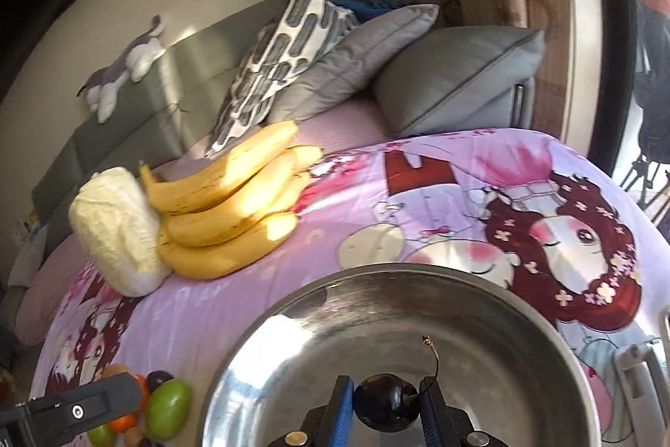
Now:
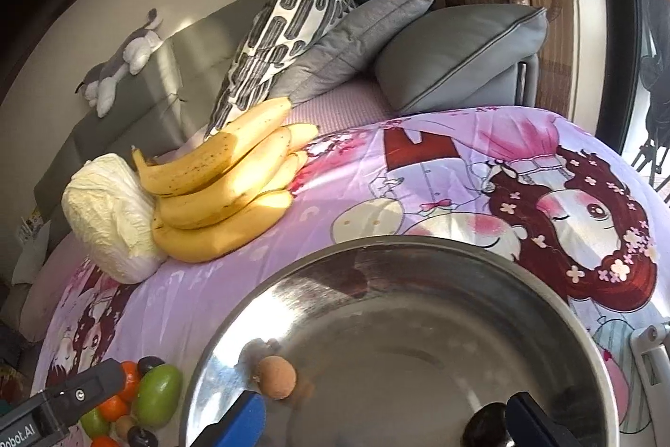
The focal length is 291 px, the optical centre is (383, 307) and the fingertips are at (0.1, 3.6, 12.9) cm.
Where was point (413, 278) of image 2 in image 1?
[414, 302]
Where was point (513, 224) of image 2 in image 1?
[507, 251]
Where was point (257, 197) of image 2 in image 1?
[263, 218]
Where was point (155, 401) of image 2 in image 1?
[166, 414]
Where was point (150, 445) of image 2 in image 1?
out of view
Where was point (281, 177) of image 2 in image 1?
[286, 198]
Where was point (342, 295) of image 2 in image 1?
[348, 317]
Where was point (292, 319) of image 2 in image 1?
[303, 339]
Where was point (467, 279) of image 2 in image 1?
[464, 304]
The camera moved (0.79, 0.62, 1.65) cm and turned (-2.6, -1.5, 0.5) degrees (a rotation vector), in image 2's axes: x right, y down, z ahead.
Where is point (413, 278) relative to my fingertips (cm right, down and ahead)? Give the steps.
In image 1: (414, 302)
Lens distortion: too large to triangulate
Depth ≈ 18.0 cm
Right of the camera = (x - centre x) · depth / focal length = (413 - 383) · 18.0 / 291 = 1.9 cm
Down from the camera = (y - centre y) · depth / focal length = (278 - 307) · 18.0 / 291 = -1.8 cm
From the fingertips = (right, down, depth) - fingertips = (1.9, -1.8, 18.0) - (0.1, 3.6, 12.9) = (1.8, -5.4, 5.1) cm
Between the fingers? no
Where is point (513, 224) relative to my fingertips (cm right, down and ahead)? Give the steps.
In image 1: (507, 251)
Lens distortion: too large to triangulate
Depth ≈ 19.8 cm
Right of the camera ≈ 9.9 cm
Down from the camera ≈ -6.3 cm
From the fingertips = (right, down, depth) - fingertips = (9.9, -6.3, 19.8) - (0.1, 3.6, 12.9) = (9.8, -9.9, 6.9) cm
Between the fingers? no
